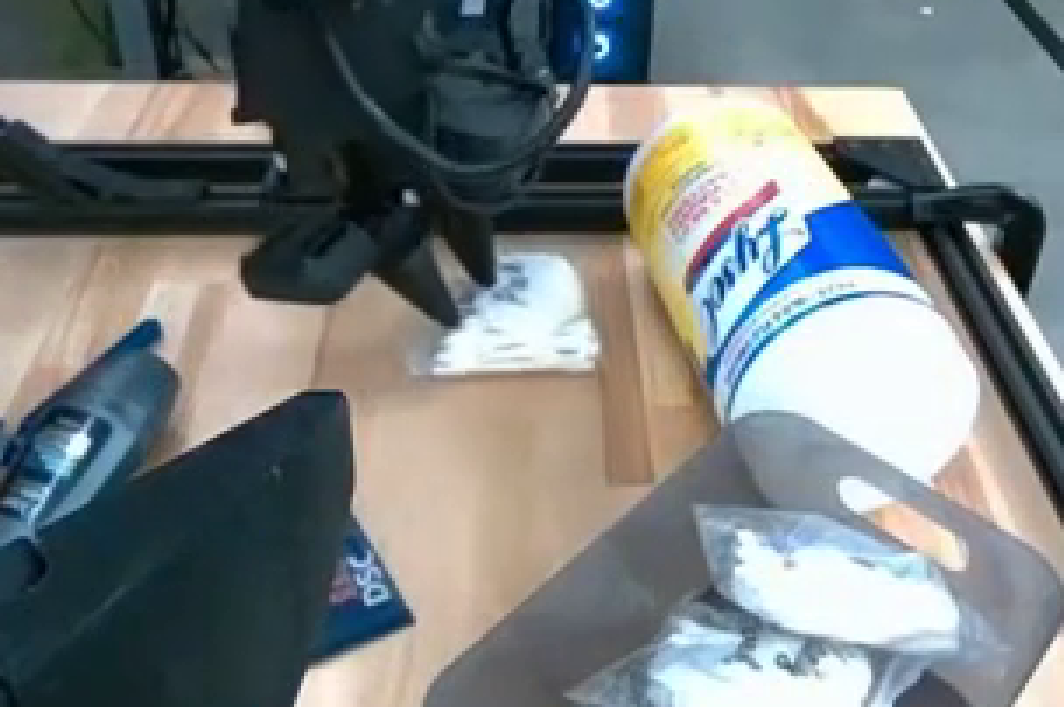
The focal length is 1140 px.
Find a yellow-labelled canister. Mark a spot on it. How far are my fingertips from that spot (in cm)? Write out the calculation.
Where the fingertips would meet: at (755, 449), depth ≈ 10.9 cm
Yellow-labelled canister: at (799, 299), depth ≈ 48.4 cm
Ahead = object depth - fingertip depth = 48.4 - 10.9 = 37.5 cm
Right of the fingertips ≈ 5.5 cm
Down from the fingertips ≈ 0.0 cm
Straight-line distance = √(ahead² + right² + down²) = √(37.5² + 5.5² + 0.0²) = 37.9 cm
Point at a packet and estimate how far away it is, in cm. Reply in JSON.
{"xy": [512, 320], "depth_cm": 60.9}
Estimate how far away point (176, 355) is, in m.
0.584
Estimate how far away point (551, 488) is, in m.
0.525
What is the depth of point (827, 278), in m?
0.489
